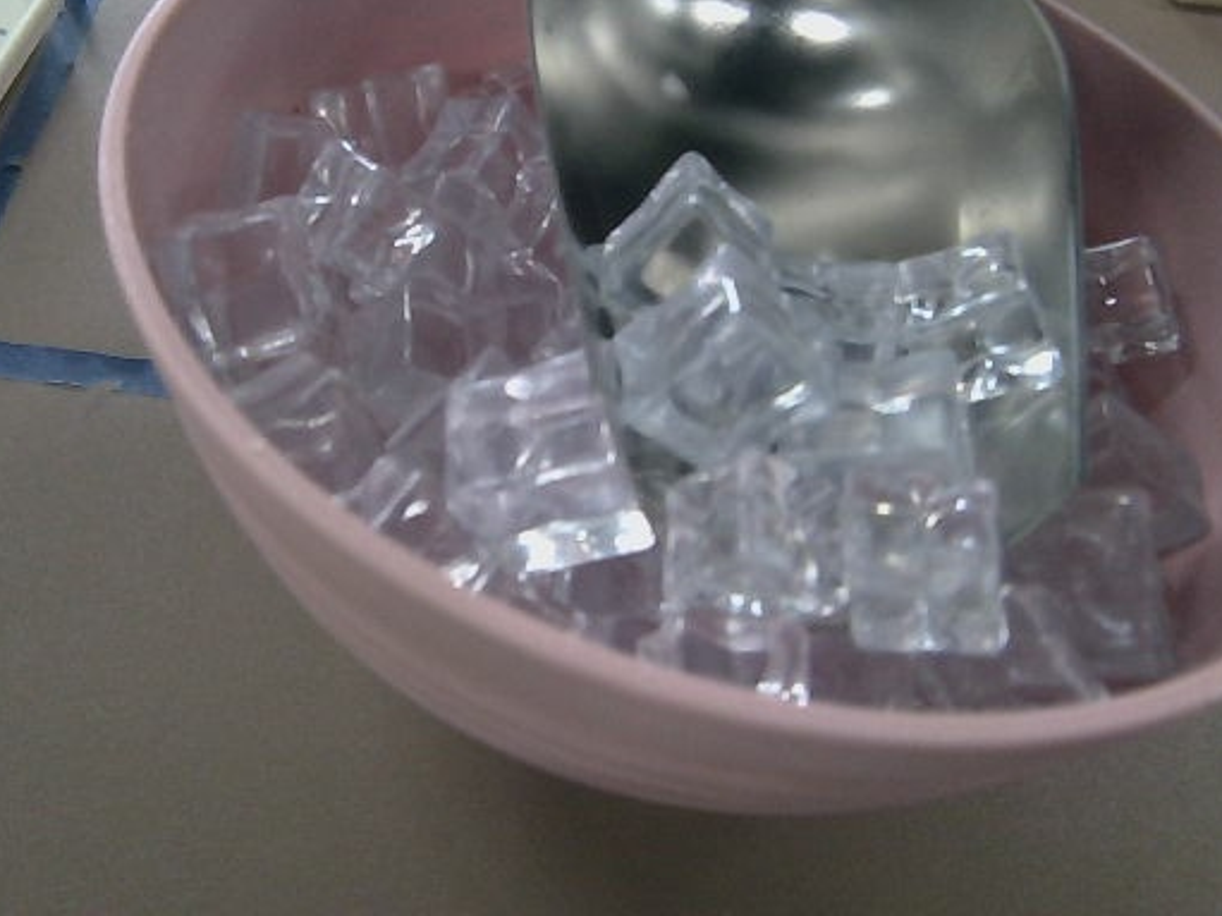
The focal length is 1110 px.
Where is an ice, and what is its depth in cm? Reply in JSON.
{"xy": [1129, 304], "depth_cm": 20.4}
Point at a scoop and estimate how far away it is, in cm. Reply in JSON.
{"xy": [761, 5], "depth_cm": 21.9}
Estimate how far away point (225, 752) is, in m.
0.22
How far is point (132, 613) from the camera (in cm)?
23.0
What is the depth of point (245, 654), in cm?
22.7
